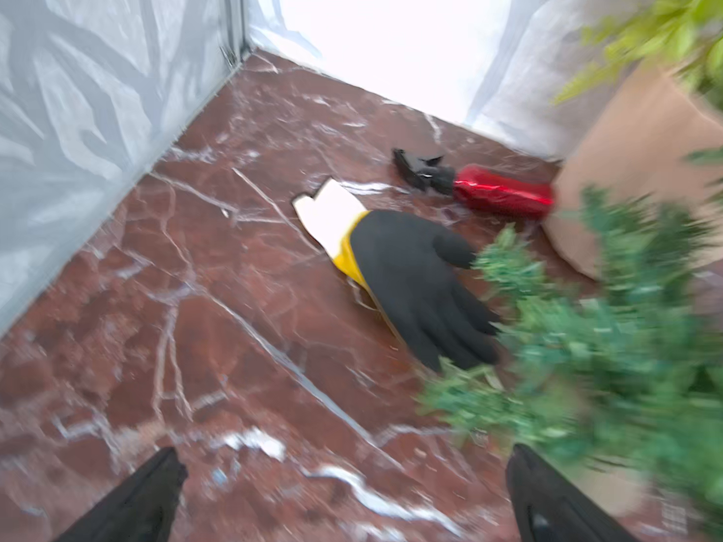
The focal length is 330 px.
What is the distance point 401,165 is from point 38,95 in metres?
0.365

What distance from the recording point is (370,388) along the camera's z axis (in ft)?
0.950

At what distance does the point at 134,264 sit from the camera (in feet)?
0.954

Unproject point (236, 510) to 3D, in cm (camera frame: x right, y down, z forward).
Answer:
(-8.8, 15.8, 22.5)

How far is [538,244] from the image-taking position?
0.429 metres

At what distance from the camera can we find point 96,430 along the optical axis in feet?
0.739

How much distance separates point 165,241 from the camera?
310 mm

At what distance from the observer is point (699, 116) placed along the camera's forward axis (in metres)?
0.273

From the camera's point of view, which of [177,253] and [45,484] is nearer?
[45,484]

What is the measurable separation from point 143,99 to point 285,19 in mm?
244

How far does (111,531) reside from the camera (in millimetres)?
63

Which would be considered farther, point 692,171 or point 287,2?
point 287,2

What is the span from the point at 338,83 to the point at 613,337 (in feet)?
1.566

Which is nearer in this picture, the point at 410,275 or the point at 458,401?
the point at 458,401

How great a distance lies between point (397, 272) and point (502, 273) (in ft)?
0.328

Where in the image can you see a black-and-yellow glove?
(411, 284)

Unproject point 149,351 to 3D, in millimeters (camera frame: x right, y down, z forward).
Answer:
(-175, 62, 259)

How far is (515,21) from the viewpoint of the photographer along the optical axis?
1.462ft
